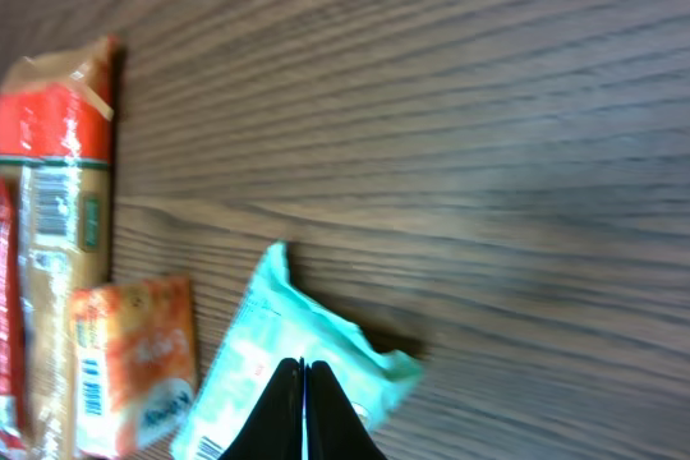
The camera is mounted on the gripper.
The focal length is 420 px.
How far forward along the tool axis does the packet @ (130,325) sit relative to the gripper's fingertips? 7.5 cm
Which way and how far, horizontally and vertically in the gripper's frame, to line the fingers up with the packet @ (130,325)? left: 7.8 cm / down: 4.3 cm
